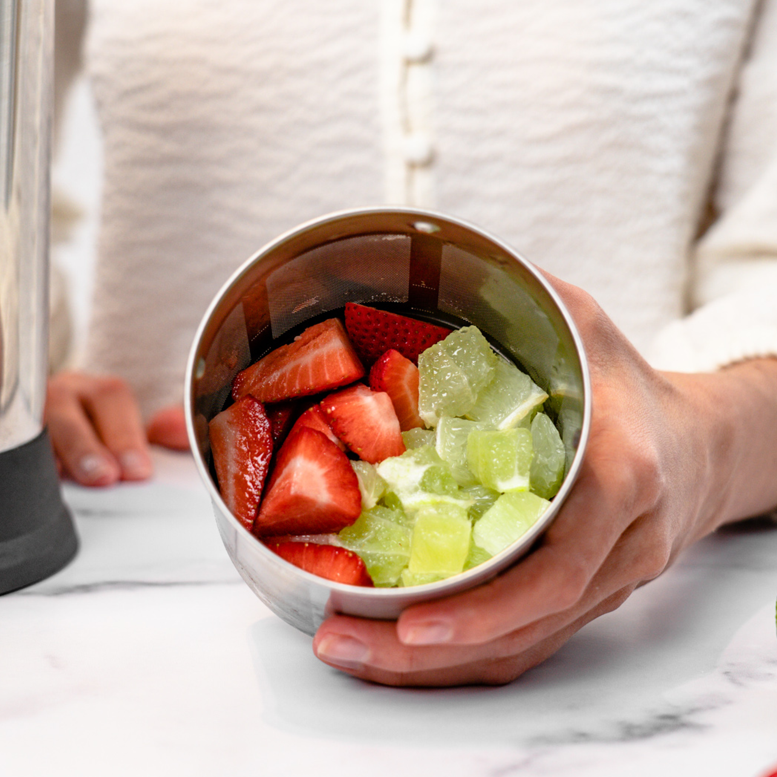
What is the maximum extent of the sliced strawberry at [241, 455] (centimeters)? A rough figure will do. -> 3
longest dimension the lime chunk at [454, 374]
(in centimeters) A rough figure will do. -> 3
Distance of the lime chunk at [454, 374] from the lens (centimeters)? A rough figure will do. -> 30
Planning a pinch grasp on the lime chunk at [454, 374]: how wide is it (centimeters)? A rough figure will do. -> 2
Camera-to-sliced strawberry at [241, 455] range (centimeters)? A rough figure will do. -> 29
